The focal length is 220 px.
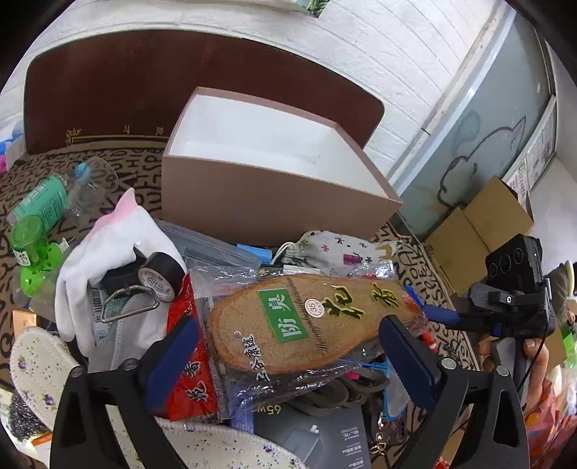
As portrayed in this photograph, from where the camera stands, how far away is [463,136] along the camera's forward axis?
20.75 inches

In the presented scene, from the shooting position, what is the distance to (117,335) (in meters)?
0.131

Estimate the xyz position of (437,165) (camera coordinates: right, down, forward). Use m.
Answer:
(0.561, -0.333, 0.661)

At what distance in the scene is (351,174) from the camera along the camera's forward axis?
0.375 metres

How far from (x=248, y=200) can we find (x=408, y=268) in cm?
35.2

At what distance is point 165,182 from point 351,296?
181 millimetres

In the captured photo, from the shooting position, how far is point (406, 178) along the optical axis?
61.9 cm

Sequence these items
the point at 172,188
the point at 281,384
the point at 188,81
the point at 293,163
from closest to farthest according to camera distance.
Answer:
1. the point at 281,384
2. the point at 172,188
3. the point at 188,81
4. the point at 293,163

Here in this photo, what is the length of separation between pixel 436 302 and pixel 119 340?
500 millimetres

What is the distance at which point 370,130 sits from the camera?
44.5 cm

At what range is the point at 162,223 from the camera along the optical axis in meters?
0.179

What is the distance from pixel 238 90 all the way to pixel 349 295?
372mm

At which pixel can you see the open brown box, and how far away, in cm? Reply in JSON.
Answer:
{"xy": [274, 202], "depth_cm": 21.4}

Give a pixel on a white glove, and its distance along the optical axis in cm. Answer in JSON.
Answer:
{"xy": [108, 249], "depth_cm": 14.0}

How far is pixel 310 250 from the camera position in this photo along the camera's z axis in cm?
25.2

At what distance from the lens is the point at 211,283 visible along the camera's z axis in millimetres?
174

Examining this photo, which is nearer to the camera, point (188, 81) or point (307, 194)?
point (307, 194)

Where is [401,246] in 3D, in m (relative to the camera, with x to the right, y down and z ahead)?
(0.241, -0.013, 0.438)

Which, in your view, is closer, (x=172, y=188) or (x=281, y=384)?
(x=281, y=384)
